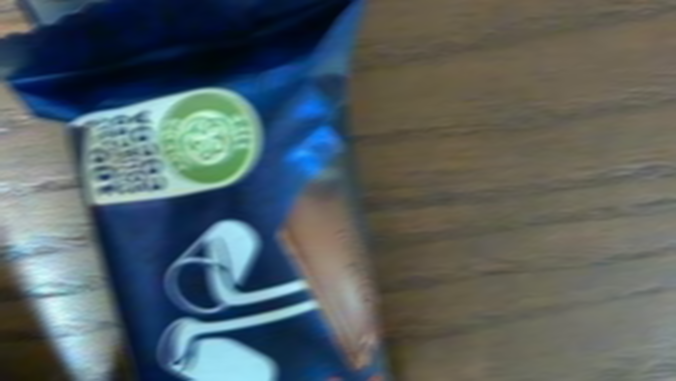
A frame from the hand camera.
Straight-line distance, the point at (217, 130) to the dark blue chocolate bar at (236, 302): 1.9 cm.
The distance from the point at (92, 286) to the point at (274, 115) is 3.9 cm.
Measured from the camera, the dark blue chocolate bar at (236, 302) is 7.5 cm away.
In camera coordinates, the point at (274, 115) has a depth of 7.2 cm.
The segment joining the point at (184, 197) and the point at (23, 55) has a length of 2.1 cm.
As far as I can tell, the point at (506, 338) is 10.3 cm from the camera.
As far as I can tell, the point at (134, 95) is 6.9 cm from the camera.
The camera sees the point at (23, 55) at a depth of 6.9 cm.
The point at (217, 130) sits 7.1 cm from the camera.
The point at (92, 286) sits 9.2 cm from the camera.
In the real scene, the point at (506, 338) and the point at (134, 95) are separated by 6.3 cm, point to point.
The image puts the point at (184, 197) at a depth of 7.2 cm.
